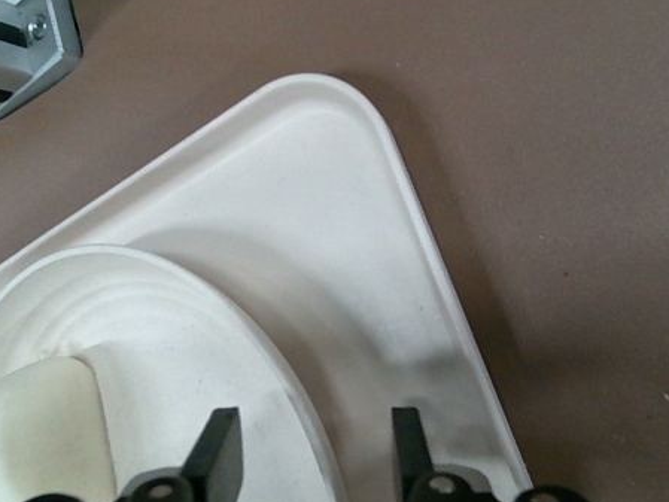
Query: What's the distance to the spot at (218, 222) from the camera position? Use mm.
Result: 210
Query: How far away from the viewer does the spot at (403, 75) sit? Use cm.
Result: 18.0
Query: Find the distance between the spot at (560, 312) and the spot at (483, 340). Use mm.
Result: 24
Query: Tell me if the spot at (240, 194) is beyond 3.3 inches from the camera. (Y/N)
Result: Y
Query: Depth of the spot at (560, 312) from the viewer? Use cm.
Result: 15.7
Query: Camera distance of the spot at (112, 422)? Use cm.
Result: 24.0
